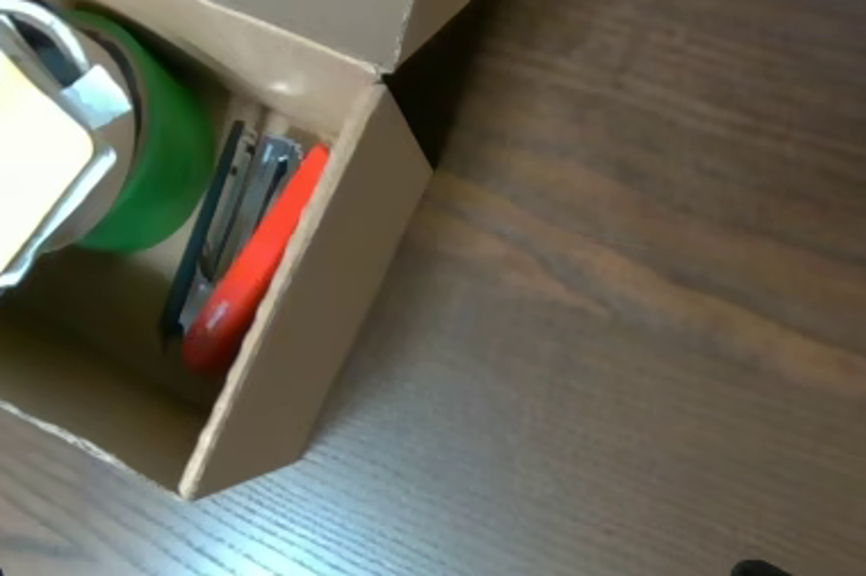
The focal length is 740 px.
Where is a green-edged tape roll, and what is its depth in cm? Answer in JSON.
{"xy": [169, 174], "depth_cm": 28.6}
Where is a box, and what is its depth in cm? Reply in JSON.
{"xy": [290, 21], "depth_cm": 20.7}
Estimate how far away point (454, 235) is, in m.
0.297
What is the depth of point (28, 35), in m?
0.257
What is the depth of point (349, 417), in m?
0.306
